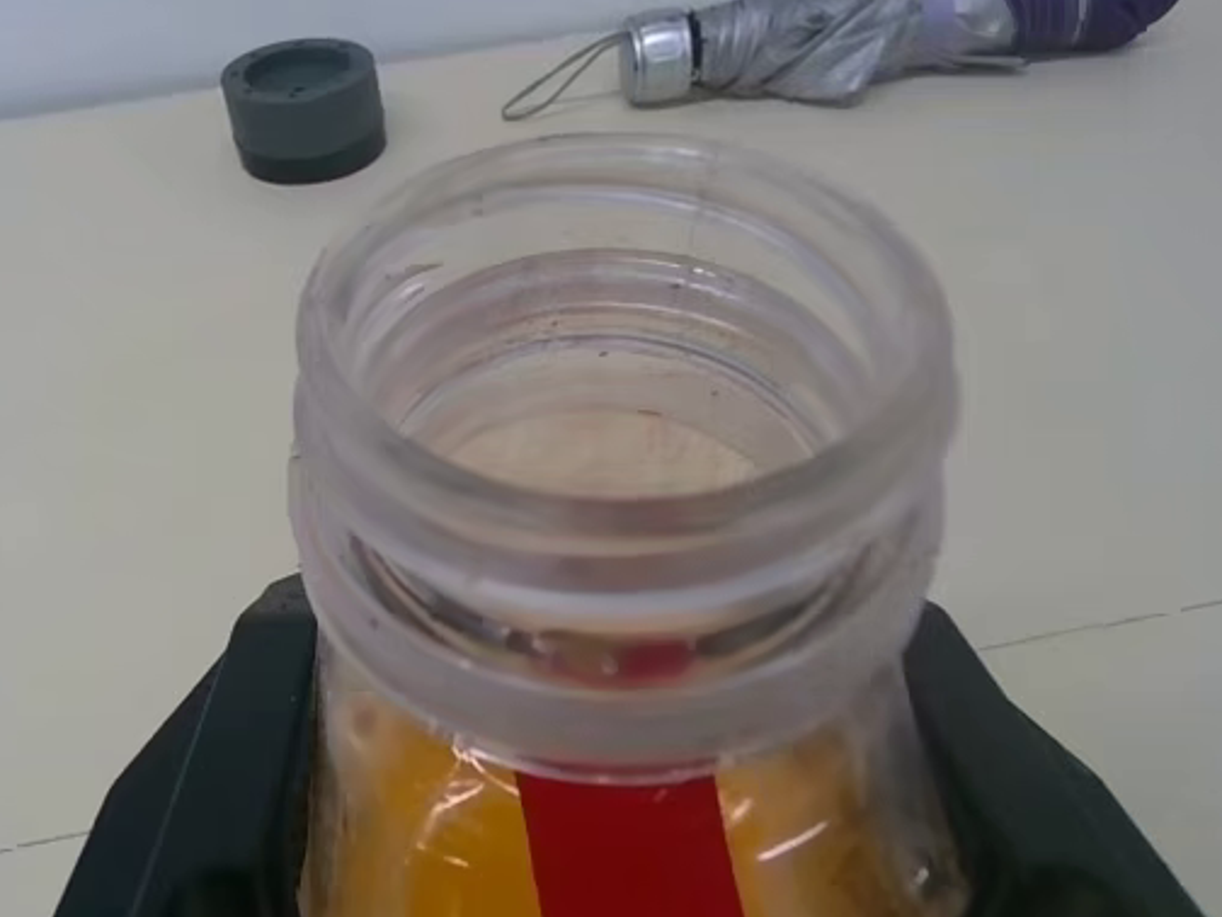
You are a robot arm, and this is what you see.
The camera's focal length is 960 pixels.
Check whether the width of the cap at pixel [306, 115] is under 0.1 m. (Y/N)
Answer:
Y
